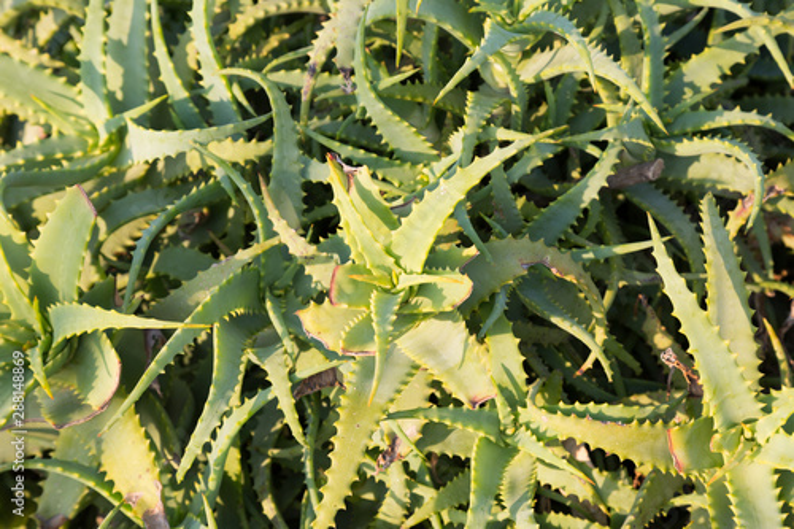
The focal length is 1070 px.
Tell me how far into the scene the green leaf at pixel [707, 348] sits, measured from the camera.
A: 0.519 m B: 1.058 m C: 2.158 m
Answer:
B
